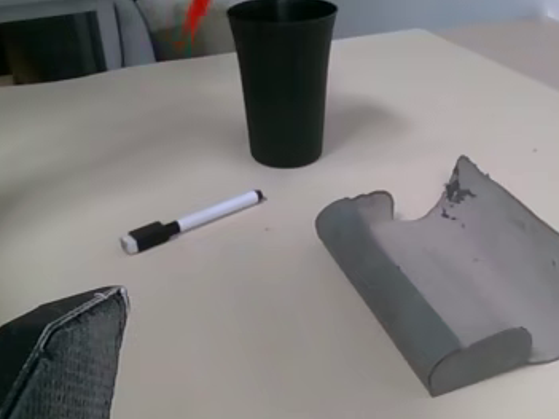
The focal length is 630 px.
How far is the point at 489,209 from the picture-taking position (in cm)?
38.9

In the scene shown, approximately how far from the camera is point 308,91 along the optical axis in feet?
1.543

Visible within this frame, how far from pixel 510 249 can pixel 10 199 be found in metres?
0.351

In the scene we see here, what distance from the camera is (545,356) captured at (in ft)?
0.992

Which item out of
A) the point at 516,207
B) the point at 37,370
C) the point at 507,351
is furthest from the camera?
the point at 516,207

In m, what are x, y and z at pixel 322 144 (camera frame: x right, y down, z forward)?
(0.036, -0.052, 0.517)

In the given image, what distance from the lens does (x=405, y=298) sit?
315 mm

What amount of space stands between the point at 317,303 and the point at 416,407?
0.090m

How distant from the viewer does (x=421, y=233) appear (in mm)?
408

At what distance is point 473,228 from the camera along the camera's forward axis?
0.398m

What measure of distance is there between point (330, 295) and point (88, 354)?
281 mm

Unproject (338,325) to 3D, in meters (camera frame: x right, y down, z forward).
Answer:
(0.032, 0.062, 0.333)

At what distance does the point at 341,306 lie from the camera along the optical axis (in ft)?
1.139

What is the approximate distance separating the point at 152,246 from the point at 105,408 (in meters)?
0.323

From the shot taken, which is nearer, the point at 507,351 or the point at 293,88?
the point at 507,351

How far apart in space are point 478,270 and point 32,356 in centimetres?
33.5

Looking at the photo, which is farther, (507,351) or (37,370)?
(507,351)

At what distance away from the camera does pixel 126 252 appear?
1.317 feet

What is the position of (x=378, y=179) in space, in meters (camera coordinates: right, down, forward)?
(0.075, -0.022, 0.476)

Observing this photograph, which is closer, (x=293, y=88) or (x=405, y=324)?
(x=405, y=324)

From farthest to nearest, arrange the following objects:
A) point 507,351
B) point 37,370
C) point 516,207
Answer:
point 516,207 → point 507,351 → point 37,370

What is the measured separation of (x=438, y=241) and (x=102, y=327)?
334 millimetres

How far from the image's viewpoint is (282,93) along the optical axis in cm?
46.3
